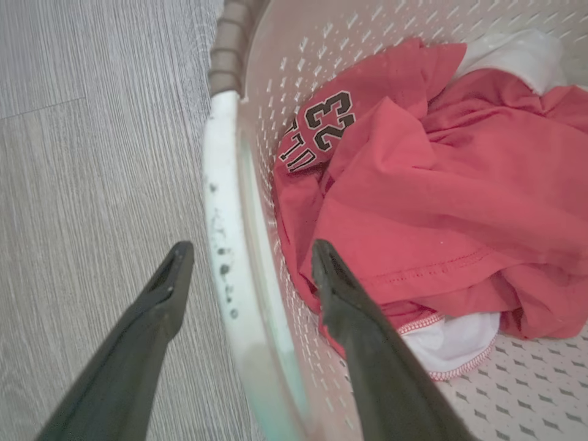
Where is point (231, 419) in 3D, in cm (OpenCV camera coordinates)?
(-5.0, 16.0, 23.8)

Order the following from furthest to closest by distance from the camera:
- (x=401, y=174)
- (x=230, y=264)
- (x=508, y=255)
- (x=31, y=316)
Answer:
(x=31, y=316)
(x=508, y=255)
(x=401, y=174)
(x=230, y=264)

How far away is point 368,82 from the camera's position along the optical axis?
182mm

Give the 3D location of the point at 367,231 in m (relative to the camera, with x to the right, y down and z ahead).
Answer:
(0.041, 0.006, 0.177)

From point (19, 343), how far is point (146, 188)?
170 millimetres

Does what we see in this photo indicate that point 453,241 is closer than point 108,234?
Yes

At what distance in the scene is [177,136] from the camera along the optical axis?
23.4cm

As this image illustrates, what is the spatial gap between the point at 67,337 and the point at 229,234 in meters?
0.243

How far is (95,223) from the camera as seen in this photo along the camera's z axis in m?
0.228

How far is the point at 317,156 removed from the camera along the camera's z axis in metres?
0.197

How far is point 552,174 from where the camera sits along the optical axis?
7.43 inches

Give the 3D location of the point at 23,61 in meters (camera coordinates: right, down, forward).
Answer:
(-0.231, -0.136, 0.221)

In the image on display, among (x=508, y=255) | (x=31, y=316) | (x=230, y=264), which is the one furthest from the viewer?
(x=31, y=316)

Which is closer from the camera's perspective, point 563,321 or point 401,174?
point 401,174

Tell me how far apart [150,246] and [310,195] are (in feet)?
0.445

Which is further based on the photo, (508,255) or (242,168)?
(508,255)

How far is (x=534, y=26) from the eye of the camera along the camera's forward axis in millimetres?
190

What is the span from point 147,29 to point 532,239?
1.018ft

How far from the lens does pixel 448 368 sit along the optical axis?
0.595 feet

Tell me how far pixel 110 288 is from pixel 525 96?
0.329 meters

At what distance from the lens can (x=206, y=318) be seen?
235mm

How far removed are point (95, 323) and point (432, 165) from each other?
0.881ft

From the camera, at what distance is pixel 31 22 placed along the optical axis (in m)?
0.221
